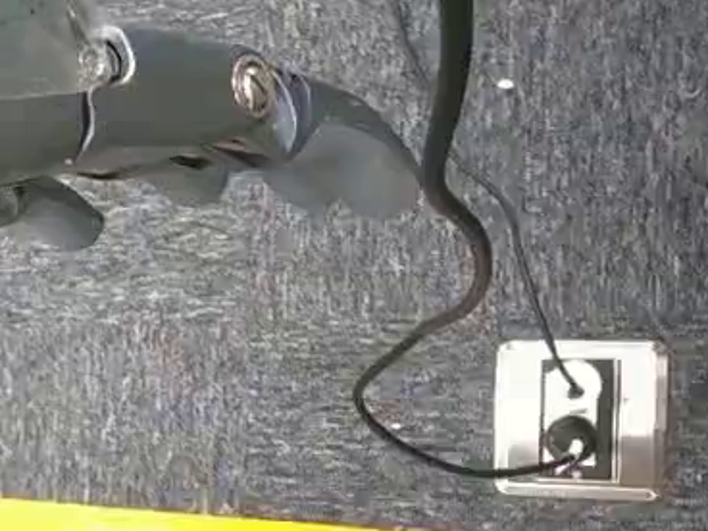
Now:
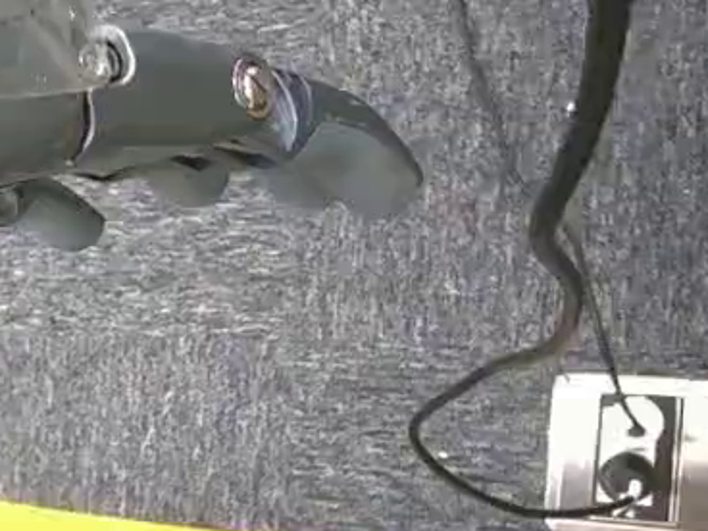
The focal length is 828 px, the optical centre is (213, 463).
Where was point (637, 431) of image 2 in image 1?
[576, 394]
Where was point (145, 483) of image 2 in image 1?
[107, 469]
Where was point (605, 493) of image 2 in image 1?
[550, 455]
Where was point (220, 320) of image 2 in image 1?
[173, 305]
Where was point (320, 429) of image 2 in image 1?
[275, 407]
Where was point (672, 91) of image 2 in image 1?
[596, 65]
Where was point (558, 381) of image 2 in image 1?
[501, 350]
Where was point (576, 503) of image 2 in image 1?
[523, 465]
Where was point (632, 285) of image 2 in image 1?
[566, 253]
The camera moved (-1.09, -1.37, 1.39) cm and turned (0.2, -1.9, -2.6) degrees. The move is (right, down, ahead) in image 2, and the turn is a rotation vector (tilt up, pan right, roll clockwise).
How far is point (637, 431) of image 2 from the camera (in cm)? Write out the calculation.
Same point in image 1: (576, 394)
Lens distortion: small
With the camera's turn undone = (576, 394) rotated by (-0.2, 1.9, 2.6) degrees = (612, 413)
Shift in x = 612 − 637 = -25 px
Pixels from centre = 612 − 213 = 399 px
Depth = (focal length × move right − pixels from centre × move ahead) ÷ shift = (828 × (-1.09) − 399 × 1.39) ÷ (-25) = (-902.52 − 554.61) ÷ (-25) = -1457.13 ÷ (-25) = 58.3 cm
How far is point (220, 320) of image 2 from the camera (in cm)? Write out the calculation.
Same point in image 1: (173, 305)
Lens distortion: small
With the camera's turn undone = (173, 305) rotated by (-0.2, 1.9, 2.6) degrees = (208, 307)
Shift in y = 307 − 320 = -13 px
Pixels from centre = 307 − 463 = -156 px
Depth = (focal length × move down − pixels from centre × move ahead) ÷ shift = (828 × (-1.37) − (-156) × 1.39) ÷ (-13) = (-1134.36 − (-216.84)) ÷ (-13) = -917.52 ÷ (-13) = 70.6 cm
